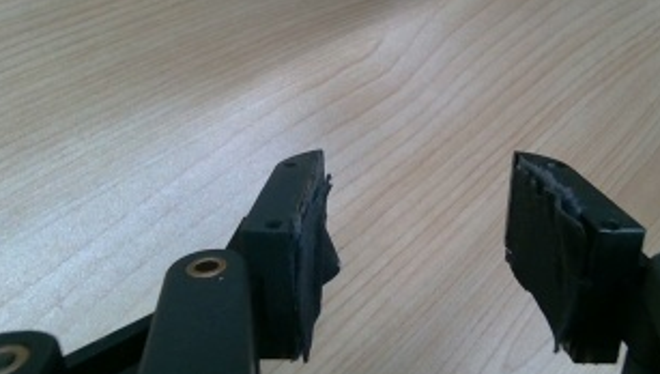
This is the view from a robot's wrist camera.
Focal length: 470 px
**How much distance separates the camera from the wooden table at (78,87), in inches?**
around 6.2 in

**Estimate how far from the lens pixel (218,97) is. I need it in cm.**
around 16.8 cm

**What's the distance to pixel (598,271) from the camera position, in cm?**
around 7.1 cm

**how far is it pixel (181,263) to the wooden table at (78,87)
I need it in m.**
around 0.109 m

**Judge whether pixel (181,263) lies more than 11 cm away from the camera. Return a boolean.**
false

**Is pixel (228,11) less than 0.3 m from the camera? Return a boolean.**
true

